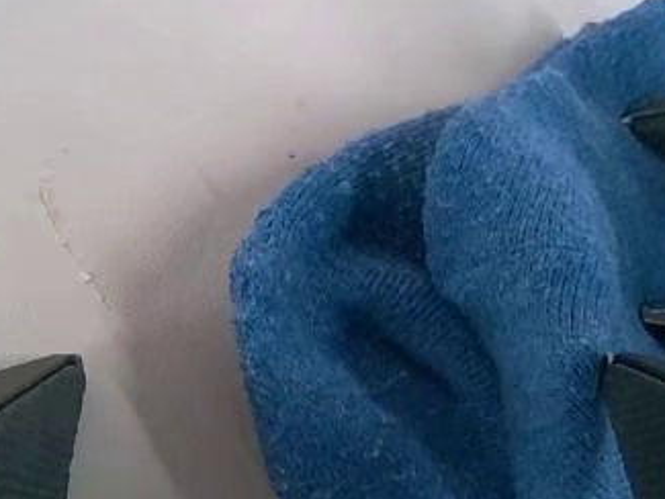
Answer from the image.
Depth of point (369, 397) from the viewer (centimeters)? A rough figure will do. 12 cm.
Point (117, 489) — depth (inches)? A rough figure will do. 4 in.
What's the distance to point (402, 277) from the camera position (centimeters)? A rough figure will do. 12 cm.
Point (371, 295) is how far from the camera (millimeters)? 119 mm.
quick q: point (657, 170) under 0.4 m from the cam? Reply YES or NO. YES.
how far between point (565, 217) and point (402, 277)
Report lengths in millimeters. 24 mm.
